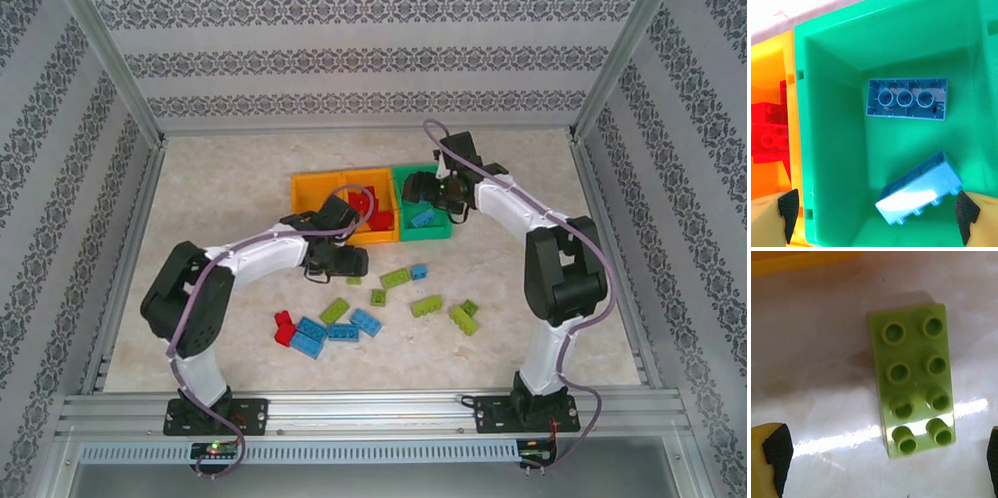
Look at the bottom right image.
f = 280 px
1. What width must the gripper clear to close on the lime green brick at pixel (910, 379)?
31 mm
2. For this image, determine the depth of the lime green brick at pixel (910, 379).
115 mm
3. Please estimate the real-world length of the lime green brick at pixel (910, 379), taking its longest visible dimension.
62 mm
